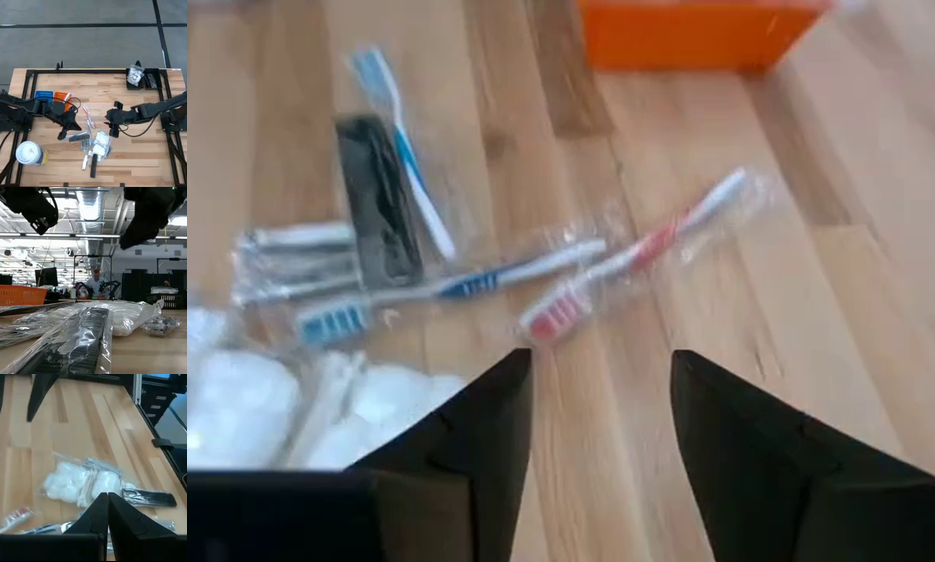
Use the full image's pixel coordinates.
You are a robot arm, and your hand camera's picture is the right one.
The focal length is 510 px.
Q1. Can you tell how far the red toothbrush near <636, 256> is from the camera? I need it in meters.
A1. 0.278 m

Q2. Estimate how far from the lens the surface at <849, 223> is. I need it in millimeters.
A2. 297 mm

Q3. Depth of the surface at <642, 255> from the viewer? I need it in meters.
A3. 0.279 m

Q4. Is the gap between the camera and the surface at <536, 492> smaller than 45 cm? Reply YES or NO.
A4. YES

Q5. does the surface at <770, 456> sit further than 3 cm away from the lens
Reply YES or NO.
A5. YES

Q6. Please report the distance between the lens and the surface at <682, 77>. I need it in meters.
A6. 0.337 m

